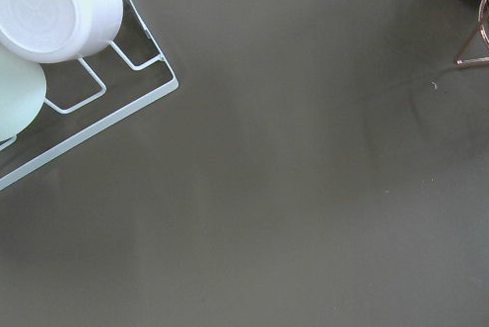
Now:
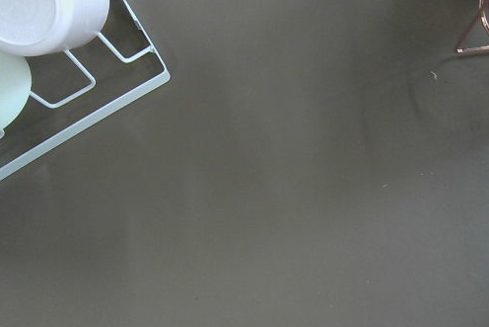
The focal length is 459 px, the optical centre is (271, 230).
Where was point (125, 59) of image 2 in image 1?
[135, 67]
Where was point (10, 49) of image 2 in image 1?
[30, 57]
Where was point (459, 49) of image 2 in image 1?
[459, 61]
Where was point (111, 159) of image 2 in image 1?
[120, 164]
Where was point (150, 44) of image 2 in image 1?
[159, 53]
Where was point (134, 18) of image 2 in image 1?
[144, 27]
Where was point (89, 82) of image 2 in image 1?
[99, 89]
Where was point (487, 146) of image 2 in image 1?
[486, 154]
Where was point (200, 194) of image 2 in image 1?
[207, 198]
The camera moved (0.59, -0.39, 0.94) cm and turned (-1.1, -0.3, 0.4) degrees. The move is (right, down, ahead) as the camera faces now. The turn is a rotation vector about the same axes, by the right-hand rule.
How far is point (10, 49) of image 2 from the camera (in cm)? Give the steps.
In image 1: (30, 57)
Lens distortion: small
Without the rotation = (30, 57) rotated by (1.1, 0.3, -0.4) degrees = (30, 49)
Shift in x = 30 - 10 = 20 px
Pixels from centre = 30 - 271 = -241 px
Depth = (focal length × move right - pixels from centre × move ahead) / shift = (459 × 0.59 - (-241) × 0.94) / 20 = (270.81 - (-226.54)) / 20 = 497.35 / 20 = 24.9 cm
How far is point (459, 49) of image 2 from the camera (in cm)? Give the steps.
In image 1: (459, 61)
Lens distortion: small
Without the rotation = (459, 61) rotated by (1.1, 0.3, -0.4) degrees = (462, 49)
Shift in x = 462 - 459 = 3 px, too small to triangulate
Estimated depth ≈ 39.1 cm
